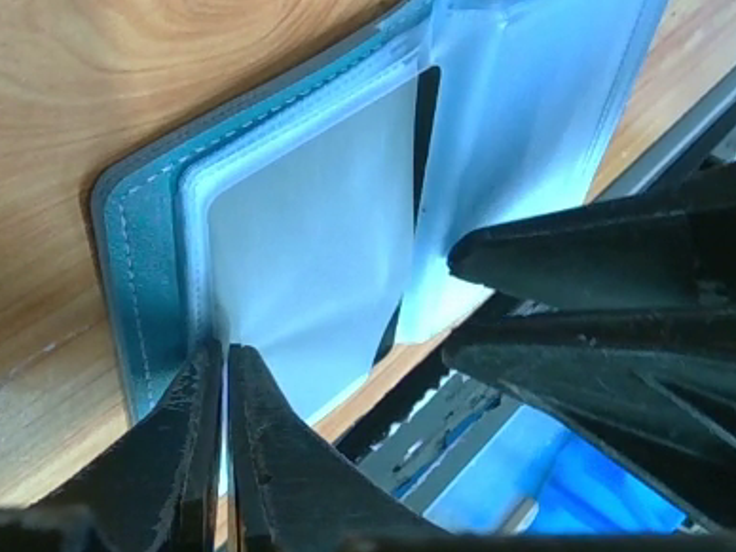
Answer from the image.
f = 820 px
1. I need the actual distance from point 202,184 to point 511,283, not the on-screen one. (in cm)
10.0 centimeters
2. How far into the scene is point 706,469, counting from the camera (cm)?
19.3 centimeters
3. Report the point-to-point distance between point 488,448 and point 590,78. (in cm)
29.6 centimeters
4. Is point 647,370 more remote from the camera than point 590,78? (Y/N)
N
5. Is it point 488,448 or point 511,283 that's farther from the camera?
point 488,448
